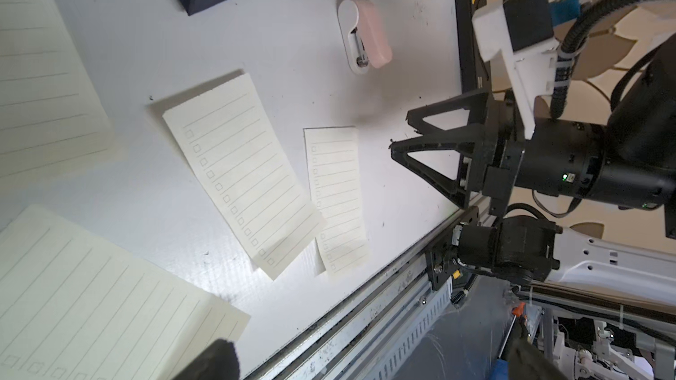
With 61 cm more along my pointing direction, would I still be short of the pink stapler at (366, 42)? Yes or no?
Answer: no
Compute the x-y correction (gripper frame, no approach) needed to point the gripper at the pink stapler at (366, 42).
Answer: left: 0.6 cm, then up: 7.1 cm
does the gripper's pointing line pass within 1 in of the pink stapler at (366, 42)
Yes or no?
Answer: no
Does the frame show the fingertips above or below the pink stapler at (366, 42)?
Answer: below
